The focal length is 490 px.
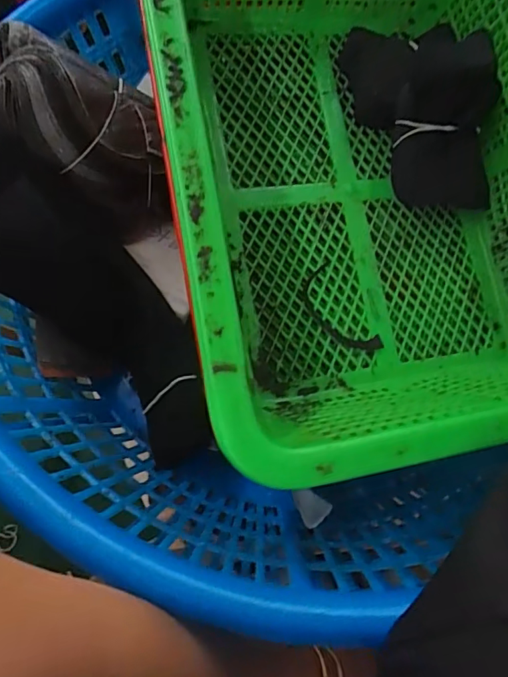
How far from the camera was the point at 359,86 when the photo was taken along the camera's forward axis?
1.348 ft

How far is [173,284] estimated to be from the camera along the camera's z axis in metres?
0.38

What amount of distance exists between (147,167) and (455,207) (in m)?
0.25

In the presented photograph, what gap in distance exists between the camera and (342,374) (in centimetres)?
36.2

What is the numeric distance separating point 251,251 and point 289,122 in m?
0.12

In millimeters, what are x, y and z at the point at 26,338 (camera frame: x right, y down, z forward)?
(-159, 0, 344)

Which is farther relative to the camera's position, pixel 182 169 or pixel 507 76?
pixel 507 76

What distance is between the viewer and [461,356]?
38.4cm

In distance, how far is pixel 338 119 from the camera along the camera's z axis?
0.41m

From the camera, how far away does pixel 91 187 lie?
0.35 m

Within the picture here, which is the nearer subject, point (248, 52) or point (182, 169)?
point (182, 169)

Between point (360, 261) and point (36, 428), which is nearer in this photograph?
point (36, 428)

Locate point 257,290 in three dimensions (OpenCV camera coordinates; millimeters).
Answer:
(3, -35, 364)

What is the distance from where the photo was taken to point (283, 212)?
14.99 inches

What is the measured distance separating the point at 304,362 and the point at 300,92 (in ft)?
0.74

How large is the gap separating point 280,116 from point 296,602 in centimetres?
34.8

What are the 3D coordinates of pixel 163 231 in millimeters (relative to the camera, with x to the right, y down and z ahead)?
(-73, -86, 399)

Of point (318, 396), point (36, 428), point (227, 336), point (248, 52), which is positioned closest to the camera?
point (227, 336)

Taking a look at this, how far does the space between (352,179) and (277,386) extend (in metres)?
0.18

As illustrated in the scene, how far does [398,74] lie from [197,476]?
0.34 m

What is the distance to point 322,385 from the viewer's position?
1.172ft

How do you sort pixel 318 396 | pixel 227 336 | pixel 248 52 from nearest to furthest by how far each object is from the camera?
1. pixel 227 336
2. pixel 318 396
3. pixel 248 52

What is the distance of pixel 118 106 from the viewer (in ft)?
1.12
